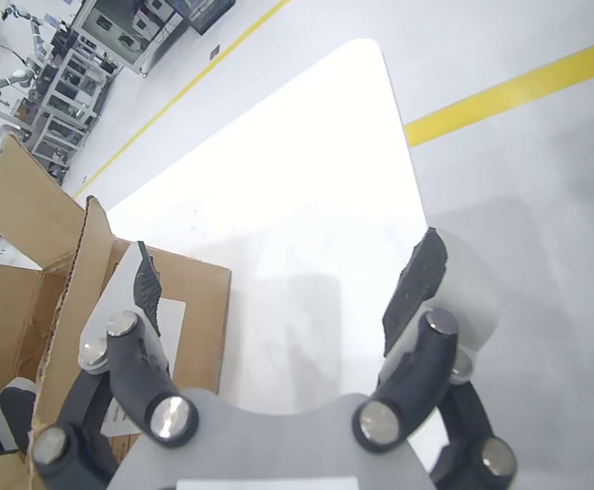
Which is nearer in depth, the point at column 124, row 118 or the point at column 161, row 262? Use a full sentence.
In the depth comparison of the point at column 124, row 118 and the point at column 161, row 262, the closer one is the point at column 161, row 262.
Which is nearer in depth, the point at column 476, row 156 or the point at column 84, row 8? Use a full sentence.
In the depth comparison of the point at column 476, row 156 and the point at column 84, row 8, the closer one is the point at column 476, row 156.
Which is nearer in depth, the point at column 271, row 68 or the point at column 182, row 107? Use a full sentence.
In the depth comparison of the point at column 271, row 68 and the point at column 182, row 107, the closer one is the point at column 271, row 68.
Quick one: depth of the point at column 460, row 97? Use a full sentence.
The z-distance from the camera to the point at column 460, row 97 is 0.88 m.
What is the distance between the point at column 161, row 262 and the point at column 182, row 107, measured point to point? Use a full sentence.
The estimated distance from the point at column 182, row 107 to the point at column 161, row 262 is 2.34 m.
